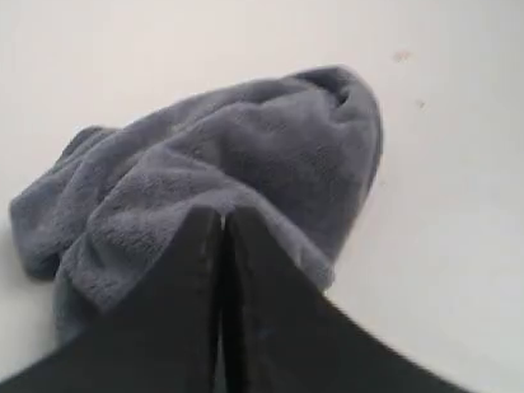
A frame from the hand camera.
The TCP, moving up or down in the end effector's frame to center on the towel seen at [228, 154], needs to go 105 mm down.
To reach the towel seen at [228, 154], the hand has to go right.
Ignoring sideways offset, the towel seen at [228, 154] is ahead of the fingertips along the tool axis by 291 mm.
